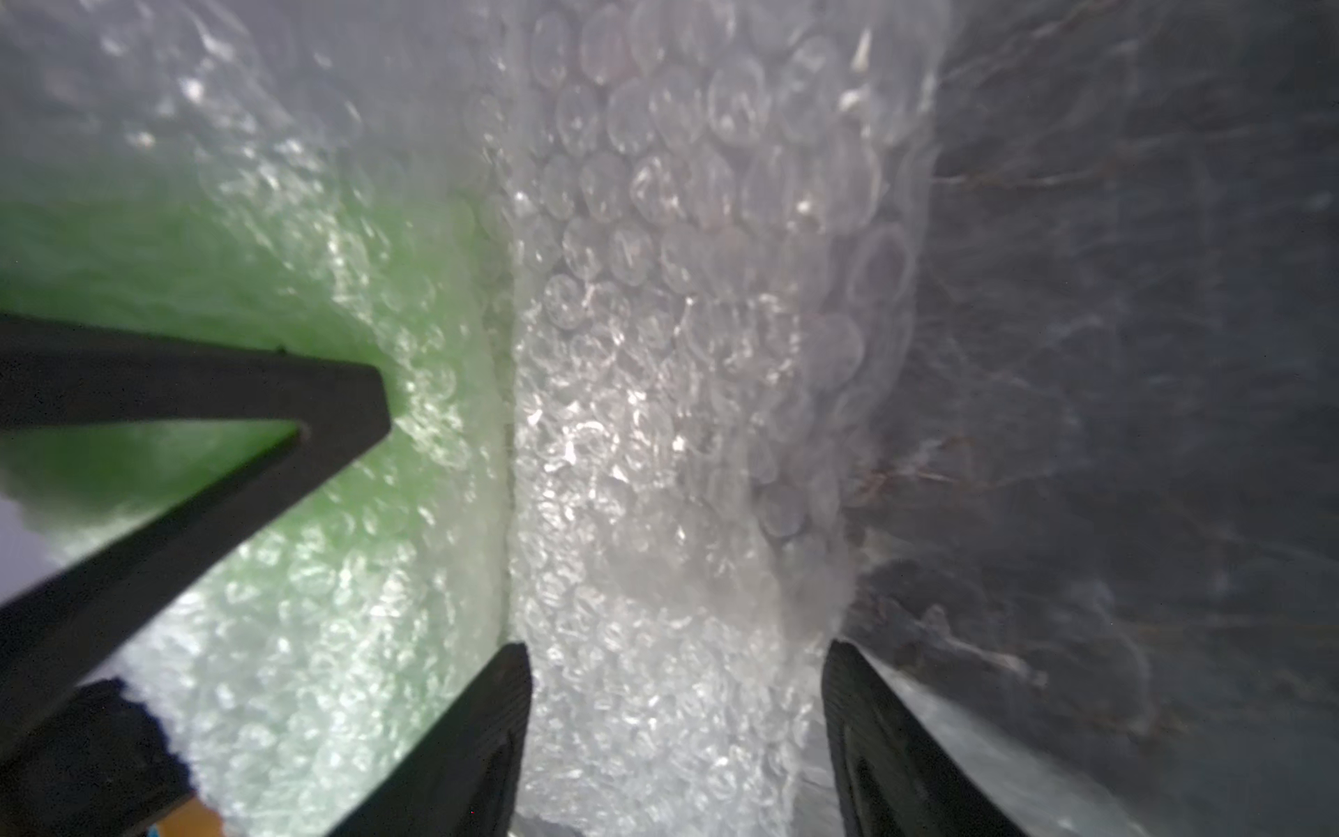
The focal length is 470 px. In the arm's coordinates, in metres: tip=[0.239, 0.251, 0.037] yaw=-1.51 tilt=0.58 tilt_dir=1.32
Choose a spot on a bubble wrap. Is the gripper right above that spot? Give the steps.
Bubble wrap: pixel (644, 550)
Where the gripper would land: (734, 595)
Error right in the image ≈ -0.027 m
Error up in the image ≈ 0.004 m
Image right, in the arm's axes = (cos(yaw), sin(yaw)) = (cos(-1.51), sin(-1.51)) = (0.061, -0.998)
Image up, in the arm's axes = (-sin(yaw), cos(yaw)) = (0.998, 0.061)
Move = error right × image right + error up × image up = -0.027 × (0.061, -0.998) + 0.004 × (0.998, 0.061) = (0.002, 0.027) m
New position = tip + move = (0.239, 0.251) + (0.002, 0.027) = (0.241, 0.278) m
Length of the move = √(0.002² + 0.027²) = 0.027 m
Lined up (within 0.02 m)? 0.027 ≥ 0.02, so no
